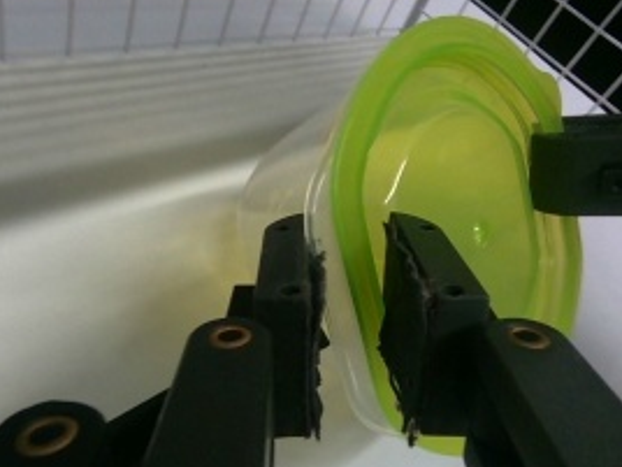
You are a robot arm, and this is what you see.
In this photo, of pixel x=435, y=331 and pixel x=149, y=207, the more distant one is pixel x=149, y=207.
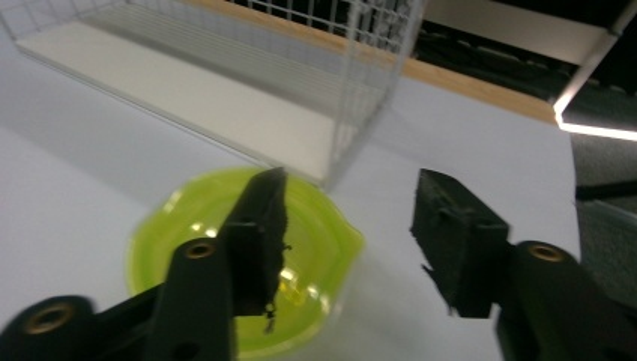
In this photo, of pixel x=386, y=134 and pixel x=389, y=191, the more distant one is pixel x=386, y=134.
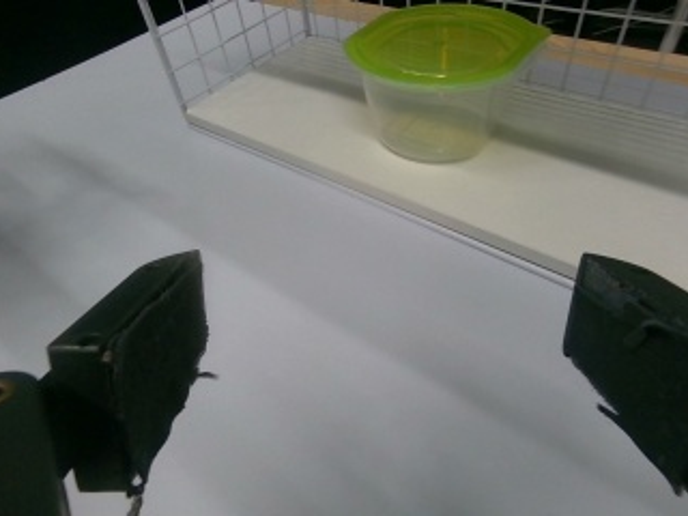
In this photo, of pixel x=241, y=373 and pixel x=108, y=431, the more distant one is pixel x=241, y=373.
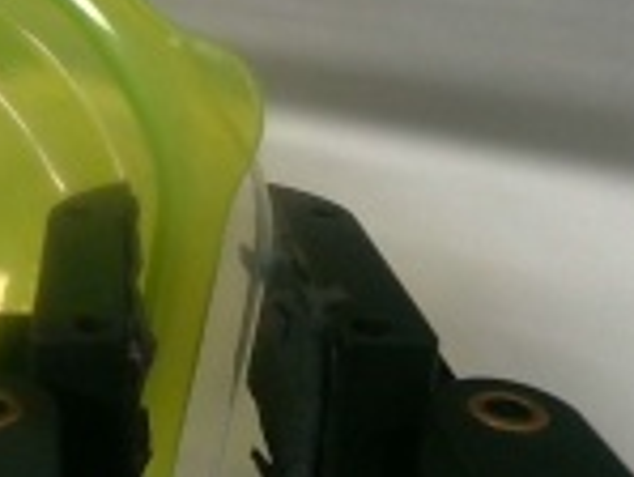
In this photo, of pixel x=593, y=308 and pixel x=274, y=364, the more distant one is pixel x=593, y=308.
